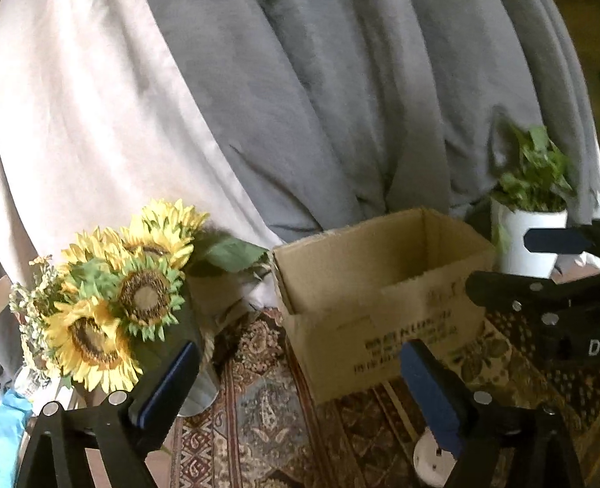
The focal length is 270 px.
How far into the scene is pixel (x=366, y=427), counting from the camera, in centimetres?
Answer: 23.8 cm.
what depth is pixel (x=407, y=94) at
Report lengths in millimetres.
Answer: 287 mm.
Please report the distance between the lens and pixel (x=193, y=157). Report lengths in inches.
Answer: 13.1 in.
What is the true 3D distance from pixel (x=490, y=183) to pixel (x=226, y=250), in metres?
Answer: 0.476 m.
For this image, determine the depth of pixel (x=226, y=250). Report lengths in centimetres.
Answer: 33.9 cm.
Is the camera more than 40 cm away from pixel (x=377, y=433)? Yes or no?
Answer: No.
